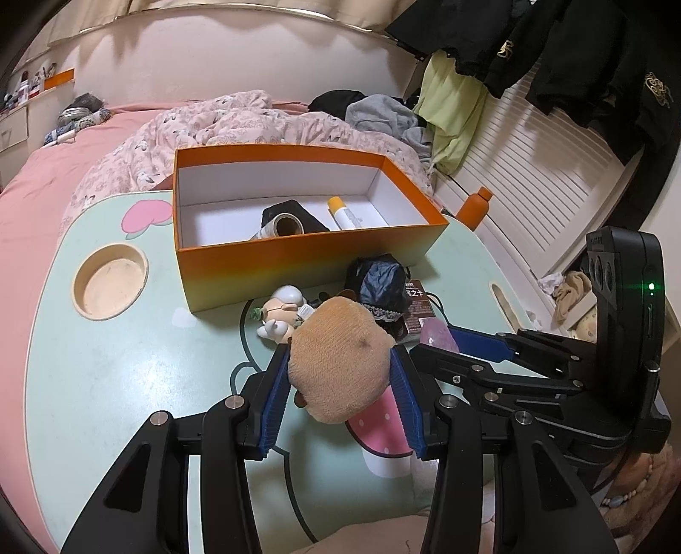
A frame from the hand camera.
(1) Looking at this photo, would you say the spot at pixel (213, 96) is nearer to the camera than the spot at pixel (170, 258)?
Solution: no
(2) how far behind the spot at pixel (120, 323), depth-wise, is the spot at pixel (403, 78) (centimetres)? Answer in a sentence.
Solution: Behind the spot at pixel (120, 323), at a greater camera distance, sits the spot at pixel (403, 78), by 90.2 centimetres.
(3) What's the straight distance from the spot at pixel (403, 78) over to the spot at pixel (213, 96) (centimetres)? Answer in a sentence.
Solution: The straight-line distance between the spot at pixel (403, 78) and the spot at pixel (213, 96) is 98.0 centimetres.
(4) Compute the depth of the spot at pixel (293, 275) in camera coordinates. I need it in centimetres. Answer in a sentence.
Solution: The camera's distance to the spot at pixel (293, 275) comes out to 19.1 centimetres.
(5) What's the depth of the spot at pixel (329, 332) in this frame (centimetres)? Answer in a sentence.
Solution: Along the camera's viewing axis, the spot at pixel (329, 332) is 11.7 centimetres out.
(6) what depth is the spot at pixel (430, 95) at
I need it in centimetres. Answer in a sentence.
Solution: Looking through the camera, the spot at pixel (430, 95) is about 79.8 centimetres away.
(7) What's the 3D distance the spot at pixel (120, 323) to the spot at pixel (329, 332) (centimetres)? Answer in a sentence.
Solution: The actual distance between the spot at pixel (120, 323) and the spot at pixel (329, 332) is close to 15.8 centimetres.
